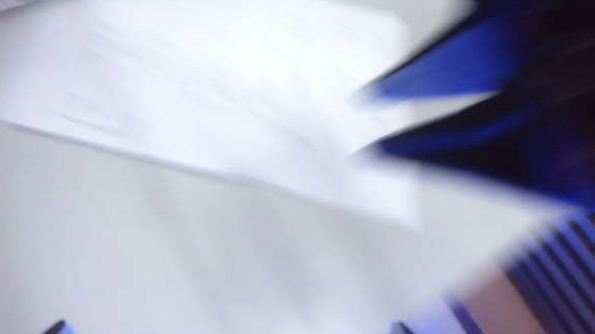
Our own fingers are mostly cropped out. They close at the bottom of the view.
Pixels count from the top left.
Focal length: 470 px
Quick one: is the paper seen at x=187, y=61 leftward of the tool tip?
Yep
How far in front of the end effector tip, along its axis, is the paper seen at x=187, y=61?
Roughly 280 millimeters.
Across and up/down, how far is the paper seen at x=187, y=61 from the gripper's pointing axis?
61 millimeters left and 40 millimeters down.
